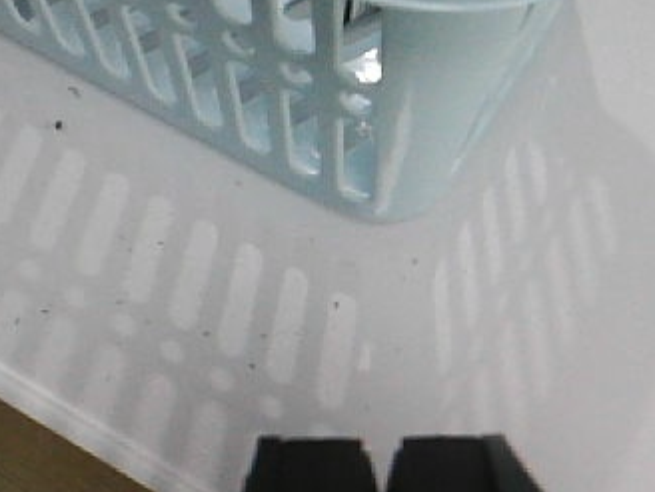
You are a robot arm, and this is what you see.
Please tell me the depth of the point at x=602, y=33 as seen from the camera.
408 millimeters.
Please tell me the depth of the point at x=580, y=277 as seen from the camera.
359 millimeters.
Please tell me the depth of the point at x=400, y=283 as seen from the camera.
355 millimeters.
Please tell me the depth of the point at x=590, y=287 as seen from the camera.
357 millimeters.
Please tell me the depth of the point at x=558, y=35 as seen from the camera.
407 millimeters.
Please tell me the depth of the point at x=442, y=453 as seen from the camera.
111 millimeters.
